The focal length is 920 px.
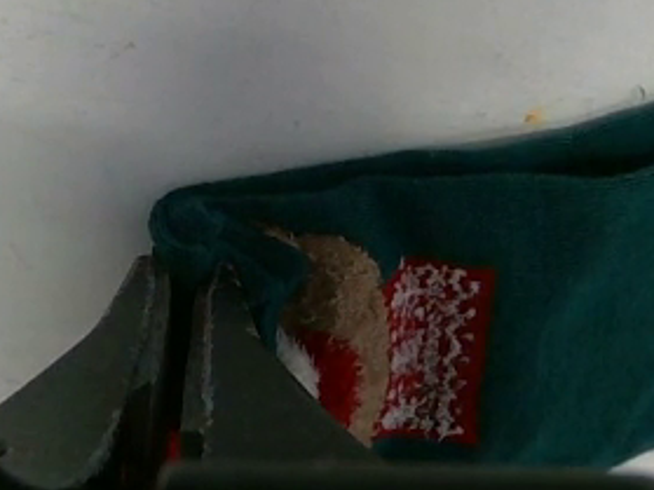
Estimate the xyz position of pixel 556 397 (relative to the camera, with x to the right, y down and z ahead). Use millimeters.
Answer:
(45, 30, 192)

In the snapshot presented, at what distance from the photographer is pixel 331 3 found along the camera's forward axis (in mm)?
143

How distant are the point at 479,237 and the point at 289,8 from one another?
57 mm

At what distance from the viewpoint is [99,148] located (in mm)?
143

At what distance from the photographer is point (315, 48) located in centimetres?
14.6

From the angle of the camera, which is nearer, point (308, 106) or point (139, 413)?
point (139, 413)

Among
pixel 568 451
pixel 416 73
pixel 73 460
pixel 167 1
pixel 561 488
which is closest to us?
pixel 561 488

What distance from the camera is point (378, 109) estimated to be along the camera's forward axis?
6.16 inches

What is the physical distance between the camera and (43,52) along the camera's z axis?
131 millimetres

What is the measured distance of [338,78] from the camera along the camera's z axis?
151mm

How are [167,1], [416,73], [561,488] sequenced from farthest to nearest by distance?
1. [416,73]
2. [167,1]
3. [561,488]

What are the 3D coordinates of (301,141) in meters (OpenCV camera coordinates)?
(-0.005, -0.018, 0.155)

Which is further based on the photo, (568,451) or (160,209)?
(568,451)

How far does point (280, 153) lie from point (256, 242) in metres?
0.016

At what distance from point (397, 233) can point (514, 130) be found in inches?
1.12

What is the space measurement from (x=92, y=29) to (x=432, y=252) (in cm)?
7.3

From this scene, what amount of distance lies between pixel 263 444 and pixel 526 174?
10.4 centimetres

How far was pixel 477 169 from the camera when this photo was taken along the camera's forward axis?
0.169 m

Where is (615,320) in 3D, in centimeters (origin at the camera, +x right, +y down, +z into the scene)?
(5.7, 1.5, 19.2)

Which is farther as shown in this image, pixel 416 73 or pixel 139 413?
pixel 416 73

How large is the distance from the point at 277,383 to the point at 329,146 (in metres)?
0.070

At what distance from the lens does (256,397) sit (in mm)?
90

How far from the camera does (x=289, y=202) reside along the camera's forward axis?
0.156 meters
